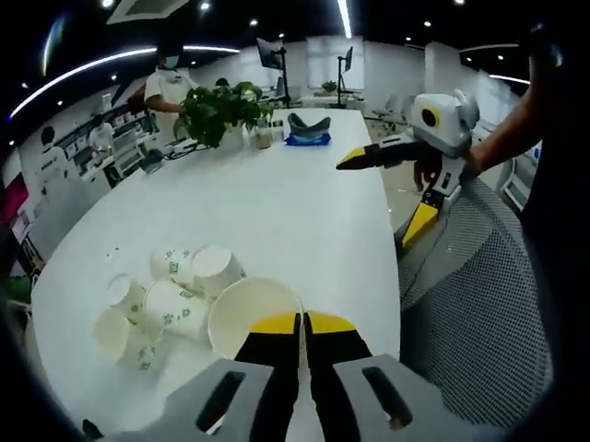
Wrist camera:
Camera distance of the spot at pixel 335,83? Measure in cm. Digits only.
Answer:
350.2
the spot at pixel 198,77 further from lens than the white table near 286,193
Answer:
yes
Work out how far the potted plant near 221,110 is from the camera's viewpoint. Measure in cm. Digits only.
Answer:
56.7
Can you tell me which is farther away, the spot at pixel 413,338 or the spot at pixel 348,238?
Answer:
spot at pixel 348,238
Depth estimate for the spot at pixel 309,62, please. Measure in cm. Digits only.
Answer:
403.2
